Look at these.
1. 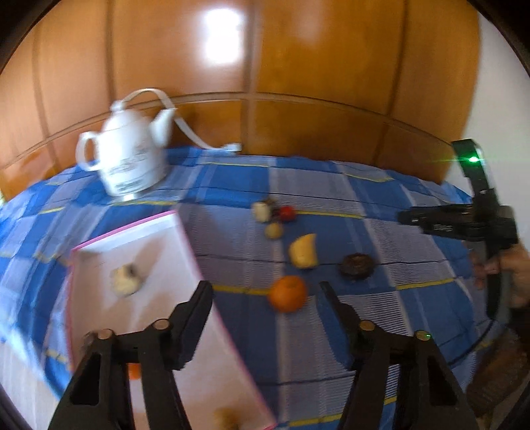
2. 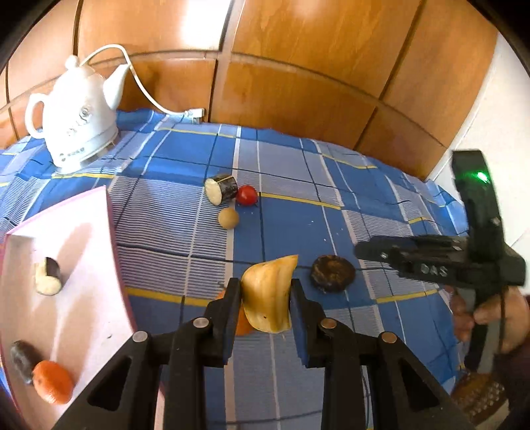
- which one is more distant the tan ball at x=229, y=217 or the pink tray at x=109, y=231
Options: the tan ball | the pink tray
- the tan ball
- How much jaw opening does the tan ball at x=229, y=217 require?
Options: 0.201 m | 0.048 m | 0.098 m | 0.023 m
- 0.023 m
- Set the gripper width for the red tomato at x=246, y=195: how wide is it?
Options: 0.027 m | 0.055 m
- 0.027 m
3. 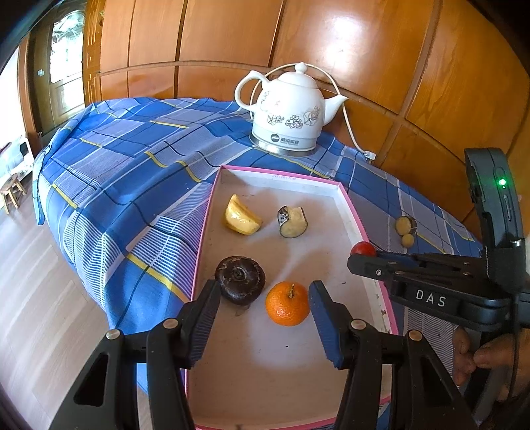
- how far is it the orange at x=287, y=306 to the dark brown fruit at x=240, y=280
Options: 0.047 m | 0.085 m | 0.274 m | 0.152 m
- 0.047 m
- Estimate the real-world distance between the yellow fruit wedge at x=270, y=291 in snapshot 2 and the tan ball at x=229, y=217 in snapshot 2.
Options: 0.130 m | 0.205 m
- 0.130 m
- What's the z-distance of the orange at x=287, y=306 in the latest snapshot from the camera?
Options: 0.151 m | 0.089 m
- 0.151 m
